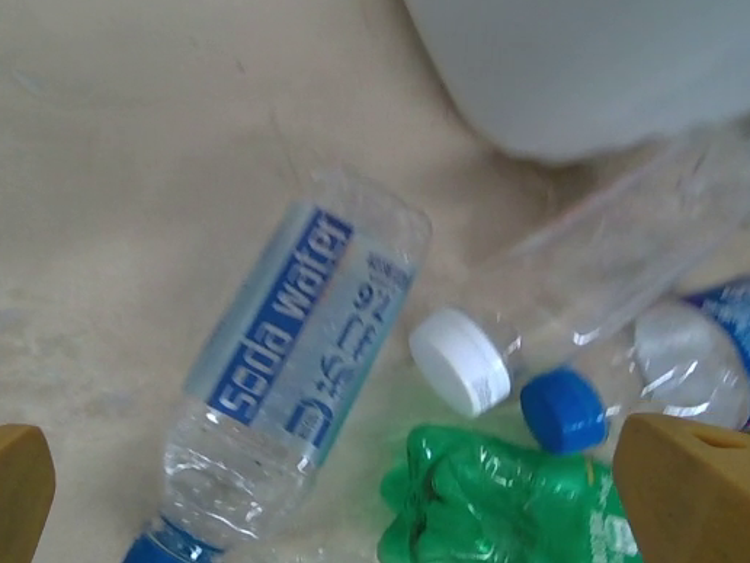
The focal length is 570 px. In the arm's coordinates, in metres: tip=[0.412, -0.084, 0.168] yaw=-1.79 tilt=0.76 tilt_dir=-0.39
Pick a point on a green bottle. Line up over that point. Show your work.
Green bottle: at (497, 515)
Where the gripper would land: (279, 424)
Error right in the image ≈ 0.079 m
Error up in the image ≈ -0.031 m
Image right, in the arm's axes = (cos(yaw), sin(yaw)) = (cos(-1.79), sin(-1.79)) = (-0.217, -0.976)
Image up, in the arm's axes = (-sin(yaw), cos(yaw)) = (0.976, -0.217)
Move = error right · image right + error up · image up = 0.079 · (-0.217, -0.976) + (-0.031) · (0.976, -0.217) = (-0.047, -0.070) m
Goal = tip + move = (0.412, -0.084) + (-0.047, -0.070) = (0.365, -0.154) m
Distance to move = √((-0.047)² + (-0.070)²) = 0.084 m
Lined up before moving (within 0.02 m)? 0.084 ≥ 0.02, so no
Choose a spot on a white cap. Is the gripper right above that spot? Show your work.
White cap: at (460, 360)
Where the gripper would land: (279, 424)
Error right in the image ≈ 0.064 m
Error up in the image ≈ 0.021 m
Image right, in the arm's axes = (cos(yaw), sin(yaw)) = (cos(-1.79), sin(-1.79)) = (-0.217, -0.976)
Image up, in the arm's axes = (-sin(yaw), cos(yaw)) = (0.976, -0.217)
Move = error right · image right + error up · image up = 0.064 · (-0.217, -0.976) + 0.021 · (0.976, -0.217) = (0.007, -0.067) m
Goal = tip + move = (0.412, -0.084) + (0.007, -0.067) = (0.419, -0.151) m
Distance to move = √(0.007² + (-0.067)²) = 0.067 m
Lined up (within 0.02 m)? 0.067 ≥ 0.02, so no
